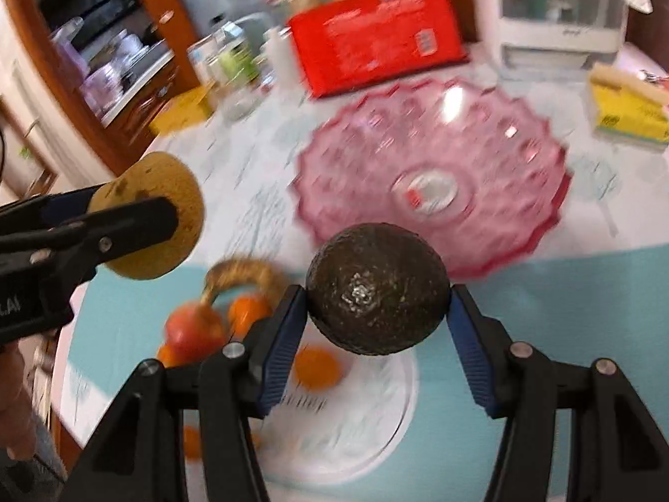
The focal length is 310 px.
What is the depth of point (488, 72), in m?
0.477
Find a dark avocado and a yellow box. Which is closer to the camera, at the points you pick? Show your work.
Dark avocado: at (376, 284), depth: about 10.2 cm
Yellow box: at (190, 108), depth: about 56.6 cm
Compare the depths: 10.2 < 56.6
Closer: dark avocado
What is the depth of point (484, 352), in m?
0.076
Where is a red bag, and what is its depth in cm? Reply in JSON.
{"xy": [363, 40], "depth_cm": 44.5}
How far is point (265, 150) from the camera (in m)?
0.460
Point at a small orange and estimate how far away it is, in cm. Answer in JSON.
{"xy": [318, 370], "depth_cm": 22.0}
